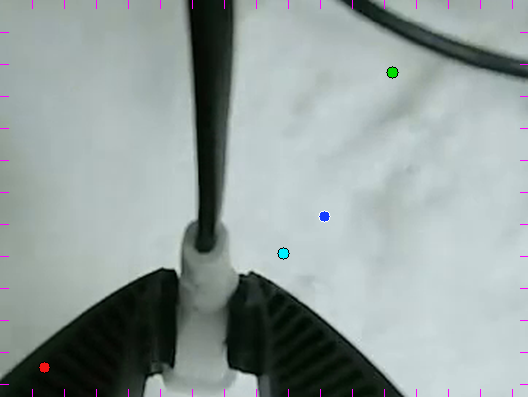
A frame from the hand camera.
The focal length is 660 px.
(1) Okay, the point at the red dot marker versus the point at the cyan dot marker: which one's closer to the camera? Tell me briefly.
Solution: Looks like the point at the red dot marker.
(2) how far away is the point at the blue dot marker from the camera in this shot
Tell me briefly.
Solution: Approximately 8.1 inches.
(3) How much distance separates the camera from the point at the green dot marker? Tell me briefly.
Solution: Roughly 7.8 inches from the viewpoint.
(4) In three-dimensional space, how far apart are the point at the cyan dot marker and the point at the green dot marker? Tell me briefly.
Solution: 2.5 inches
